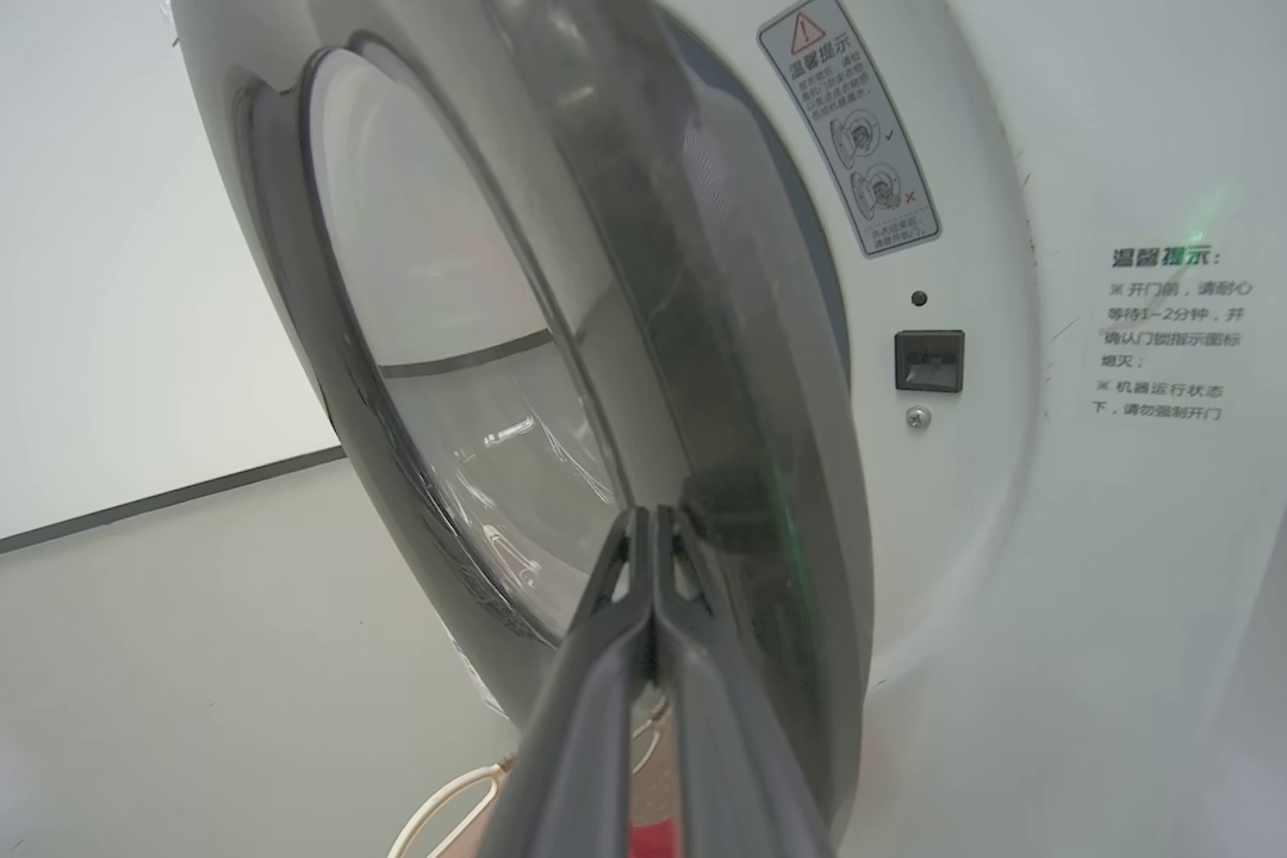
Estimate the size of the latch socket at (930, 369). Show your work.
Real size ≈ 2.2 cm
Opposite edges: (930, 330), (930, 391)
Size in pixels = 391 − 330 = 61 px
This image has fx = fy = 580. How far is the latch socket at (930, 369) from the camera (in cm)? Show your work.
Depth = focal length × real size / size in pixels = 580 × 2.2 / 61 = 20.9 cm
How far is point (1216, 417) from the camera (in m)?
0.15
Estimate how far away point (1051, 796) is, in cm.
23.4
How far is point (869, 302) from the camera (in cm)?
21.4
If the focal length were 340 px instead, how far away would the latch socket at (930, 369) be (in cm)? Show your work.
Depth = focal length × real size / size in pixels = 340 × 2.2 / 61 = 12.3 cm
